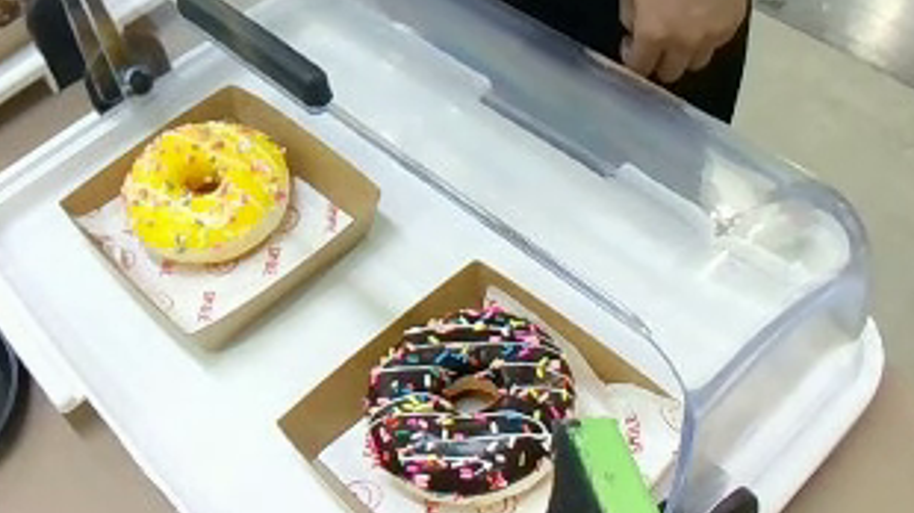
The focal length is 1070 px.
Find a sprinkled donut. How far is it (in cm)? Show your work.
Pixel: (493, 355)
Opposite edges: (369, 436), (569, 374)
Apparent size = sqrt((569 - 369)**2 + (436 - 374)**2) = 209 px
Physical size ~ 9.3 cm
Distance from the camera = focal length * physical size / apparent size = 1070 * 9.3 / 209 = 47.6 cm
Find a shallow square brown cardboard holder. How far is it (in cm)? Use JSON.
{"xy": [316, 163], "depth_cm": 60.4}
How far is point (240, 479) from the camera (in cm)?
48.2
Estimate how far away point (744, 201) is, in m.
0.36
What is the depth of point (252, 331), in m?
0.55
